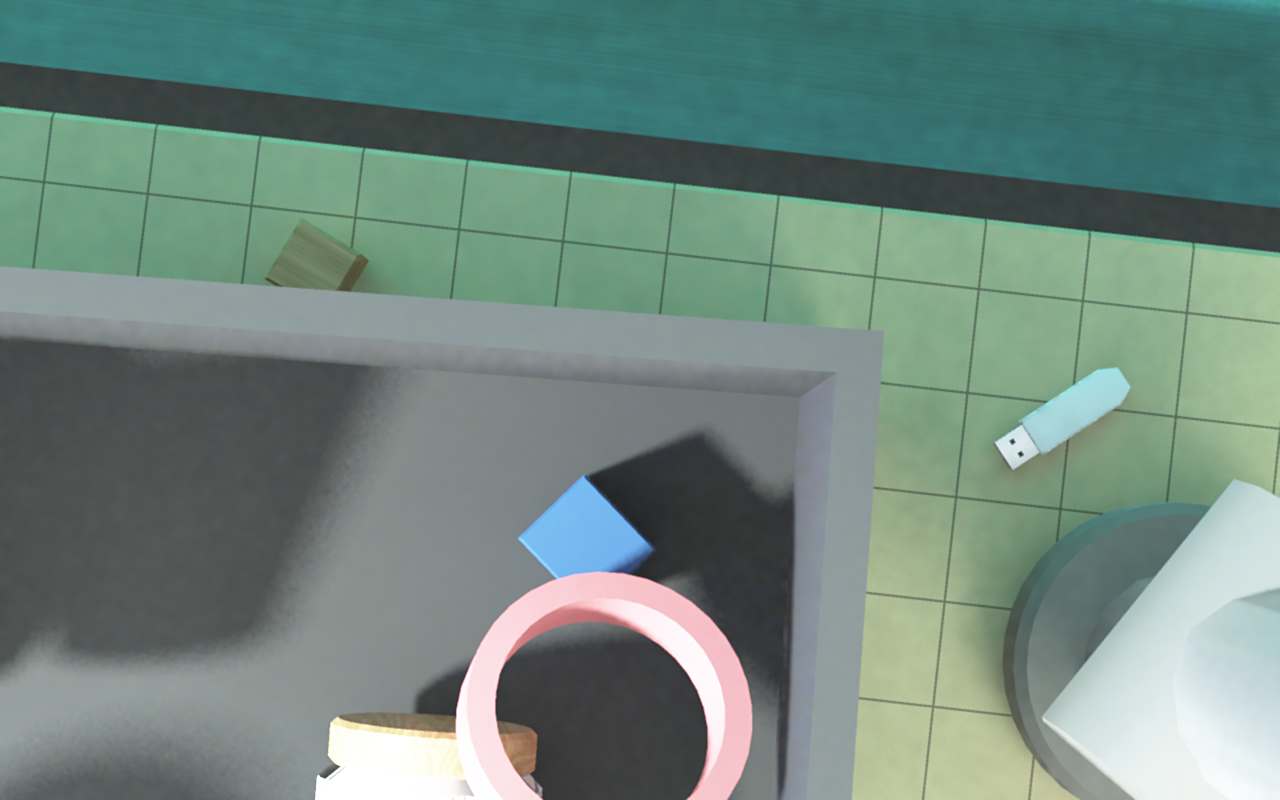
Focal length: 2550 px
Let me know the depth of the block seen at 586,535. Measure in metres.
Answer: ~0.87 metres.
Please report the distance between the lens and the plug seen at 1063,416. Measure in metres.
Answer: ~0.91 metres.
pixel 456,330 or pixel 35,614 nearer to camera
Answer: Pixel 456,330.
Report the depth value at the cube seen at 316,261. Measure in metres.
Answer: ~0.89 metres.
